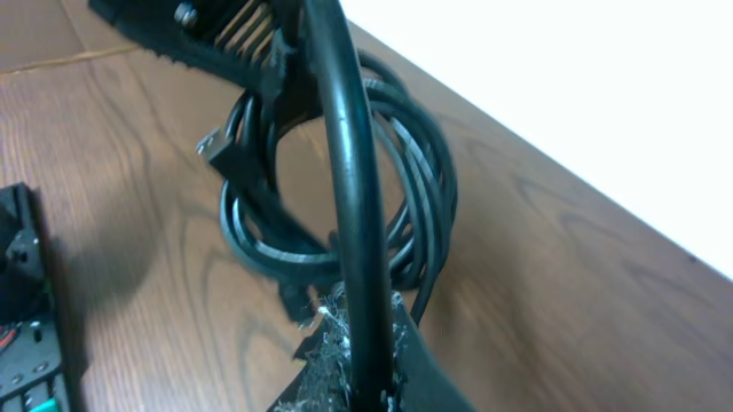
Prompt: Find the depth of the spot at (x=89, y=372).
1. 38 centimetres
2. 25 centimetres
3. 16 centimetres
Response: 1

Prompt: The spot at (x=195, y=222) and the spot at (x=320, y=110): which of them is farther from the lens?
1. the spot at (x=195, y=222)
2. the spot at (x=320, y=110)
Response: 1

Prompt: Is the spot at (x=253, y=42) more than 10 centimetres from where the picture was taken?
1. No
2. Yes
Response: 2

